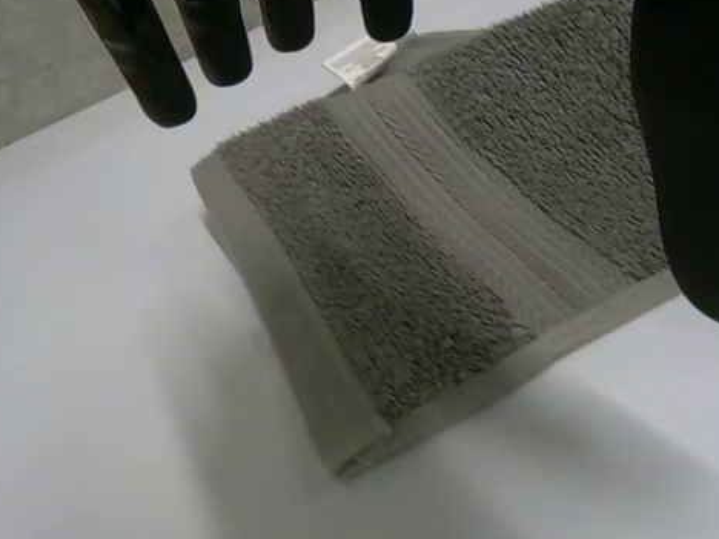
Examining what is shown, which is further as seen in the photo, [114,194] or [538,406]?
[114,194]

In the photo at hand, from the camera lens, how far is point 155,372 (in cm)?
22.4

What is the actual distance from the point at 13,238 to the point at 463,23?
0.33 meters

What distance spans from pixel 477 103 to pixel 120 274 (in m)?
0.18

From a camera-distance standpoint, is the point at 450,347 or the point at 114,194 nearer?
the point at 450,347

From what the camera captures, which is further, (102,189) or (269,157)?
(102,189)

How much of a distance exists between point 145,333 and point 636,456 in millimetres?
184

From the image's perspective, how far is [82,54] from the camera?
618mm

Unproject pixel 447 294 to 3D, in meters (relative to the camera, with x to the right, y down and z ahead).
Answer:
(0.029, 0.008, 0.196)

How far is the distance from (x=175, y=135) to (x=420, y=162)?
261mm

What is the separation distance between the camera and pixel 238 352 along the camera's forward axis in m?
0.22

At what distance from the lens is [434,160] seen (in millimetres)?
232

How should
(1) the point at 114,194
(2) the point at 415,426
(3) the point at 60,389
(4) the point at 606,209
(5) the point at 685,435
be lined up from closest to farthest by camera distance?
(5) the point at 685,435
(2) the point at 415,426
(4) the point at 606,209
(3) the point at 60,389
(1) the point at 114,194

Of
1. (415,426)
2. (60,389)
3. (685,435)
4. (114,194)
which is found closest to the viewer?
(685,435)

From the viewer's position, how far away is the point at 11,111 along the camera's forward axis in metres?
0.61

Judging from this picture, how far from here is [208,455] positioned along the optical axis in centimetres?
18.5

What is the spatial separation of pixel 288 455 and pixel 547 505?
0.240 feet

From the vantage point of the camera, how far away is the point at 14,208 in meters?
0.43

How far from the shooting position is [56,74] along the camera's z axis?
2.015ft

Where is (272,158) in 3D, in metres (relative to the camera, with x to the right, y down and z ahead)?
(-0.037, -0.048, 0.260)

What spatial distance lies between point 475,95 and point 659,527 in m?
0.16

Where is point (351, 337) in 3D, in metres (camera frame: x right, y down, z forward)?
(-0.002, 0.022, 0.197)

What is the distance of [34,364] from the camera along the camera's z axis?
256 millimetres
